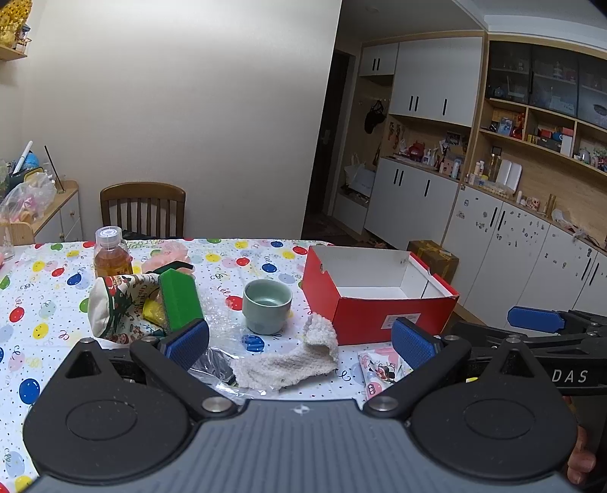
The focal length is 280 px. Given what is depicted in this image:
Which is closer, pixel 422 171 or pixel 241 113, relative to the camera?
pixel 241 113

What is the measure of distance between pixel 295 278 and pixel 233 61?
3.786ft

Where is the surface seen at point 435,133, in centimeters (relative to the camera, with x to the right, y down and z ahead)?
(135.6, -120.0, 245.3)

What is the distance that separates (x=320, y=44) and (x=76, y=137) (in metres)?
1.368

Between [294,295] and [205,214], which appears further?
[205,214]

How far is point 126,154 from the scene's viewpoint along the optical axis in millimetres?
1129

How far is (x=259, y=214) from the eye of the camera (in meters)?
1.601

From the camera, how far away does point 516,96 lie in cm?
143.7

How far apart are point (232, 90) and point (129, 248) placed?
975 mm

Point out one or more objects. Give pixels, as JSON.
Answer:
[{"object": "table", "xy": [45, 288]}]

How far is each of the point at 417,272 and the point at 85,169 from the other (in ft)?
4.809

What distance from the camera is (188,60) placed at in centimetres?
105.5

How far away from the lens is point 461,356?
7.8cm

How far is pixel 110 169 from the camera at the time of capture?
44.00 inches

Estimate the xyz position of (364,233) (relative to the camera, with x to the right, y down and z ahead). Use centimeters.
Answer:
(70.7, -21.1, 310.0)

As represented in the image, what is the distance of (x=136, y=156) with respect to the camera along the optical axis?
3.787 feet

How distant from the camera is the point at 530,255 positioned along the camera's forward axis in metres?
1.458

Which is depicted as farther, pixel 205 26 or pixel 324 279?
pixel 205 26
